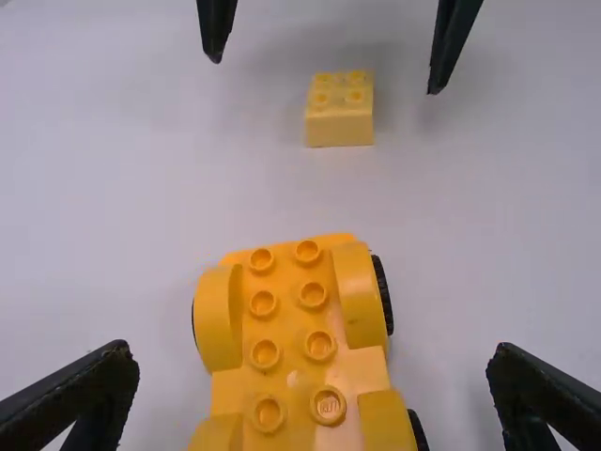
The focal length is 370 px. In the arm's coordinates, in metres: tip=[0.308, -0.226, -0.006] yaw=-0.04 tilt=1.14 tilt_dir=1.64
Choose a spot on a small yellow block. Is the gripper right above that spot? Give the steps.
Small yellow block: pixel (339, 113)
Going straight down, the gripper lands at: (319, 374)
Gap right in the image ≈ 0.012 m
Gap up in the image ≈ 0.117 m
Image right, in the arm's axes = (cos(yaw), sin(yaw)) = (cos(-0.04), sin(-0.04)) = (0.999, -0.040)
Image up, in the arm's axes = (-sin(yaw), cos(yaw)) = (0.040, 0.999)
Move = gap right × image right + gap up × image up = 0.012 × (0.999, -0.040) + 0.117 × (0.040, 0.999) = (0.017, 0.116) m
New position = tip + move = (0.308, -0.226) + (0.017, 0.116) = (0.325, -0.110) m
Distance to move = √(0.017² + 0.116²) = 0.117 m
Lined up (within 0.02 m)? 0.117 ≥ 0.02, so no
